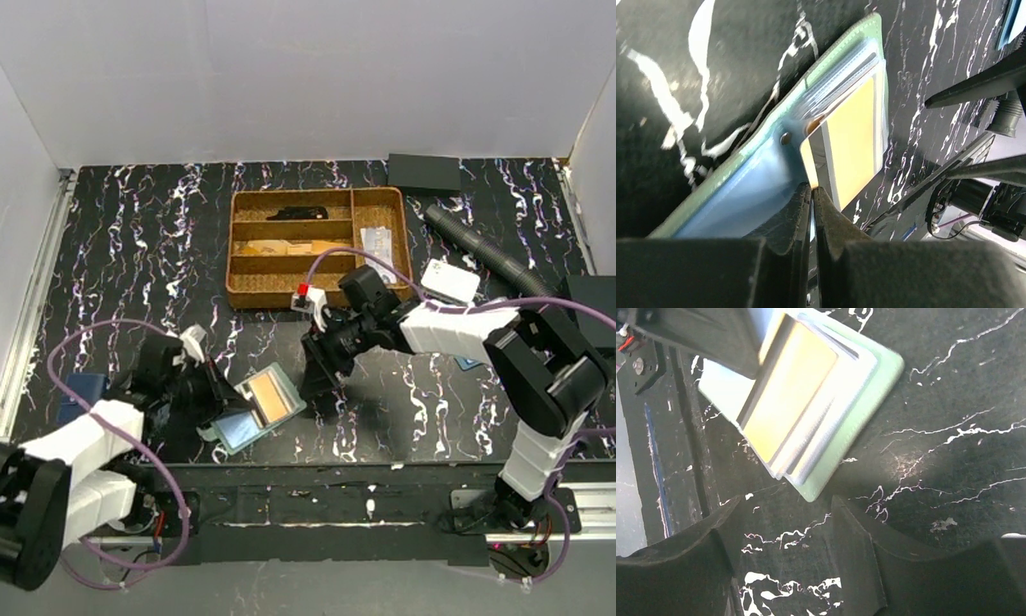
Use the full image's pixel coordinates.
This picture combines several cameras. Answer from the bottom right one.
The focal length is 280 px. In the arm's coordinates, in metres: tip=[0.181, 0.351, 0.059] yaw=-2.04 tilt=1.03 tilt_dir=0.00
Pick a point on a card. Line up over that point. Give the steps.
Card: pixel (789, 392)
Where the gripper would land: (818, 491)
Offset right in the image ≈ -0.012 m
Offset up in the image ≈ 0.065 m
Image right, in the arm's axes = (cos(yaw), sin(yaw)) = (cos(-2.04), sin(-2.04)) = (-0.452, -0.892)
Image up, in the arm's axes = (-sin(yaw), cos(yaw)) = (0.892, -0.452)
Move = offset right × image right + offset up × image up = -0.012 × (-0.452, -0.892) + 0.065 × (0.892, -0.452) = (0.063, -0.019) m
Target = tip + move = (0.181, 0.351) + (0.063, -0.019) = (0.244, 0.332) m
Length of the move = √(0.063² + (-0.019)²) = 0.066 m
Already lined up (within 0.02 m)? 0.066 ≥ 0.02, so no
